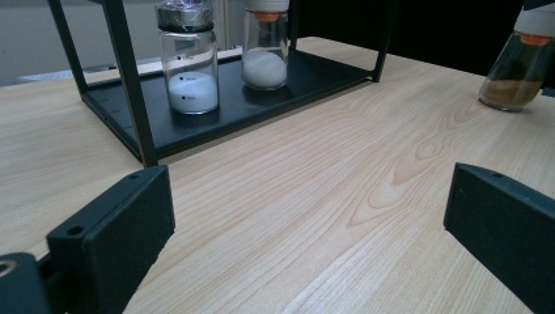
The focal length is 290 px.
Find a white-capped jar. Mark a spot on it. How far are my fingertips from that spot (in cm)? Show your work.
Where the fingertips would meet: pixel (301, 176), depth ≈ 11.4 cm
White-capped jar: pixel (266, 49), depth ≈ 41.3 cm
Forward = object depth - fingertip depth = 41.3 - 11.4 = 29.9 cm
Right of the fingertips ≈ -2.6 cm
Down from the fingertips ≈ -16.5 cm
Distance = √(forward² + right² + down²) = √(29.9² + (-2.6)² + (-16.5)²) = 34.2 cm
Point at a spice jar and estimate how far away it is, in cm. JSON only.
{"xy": [515, 72], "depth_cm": 45.1}
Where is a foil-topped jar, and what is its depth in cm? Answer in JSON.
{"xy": [190, 62], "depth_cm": 34.0}
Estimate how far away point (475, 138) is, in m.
0.392
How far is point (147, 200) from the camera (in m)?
0.075
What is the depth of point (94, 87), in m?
0.421
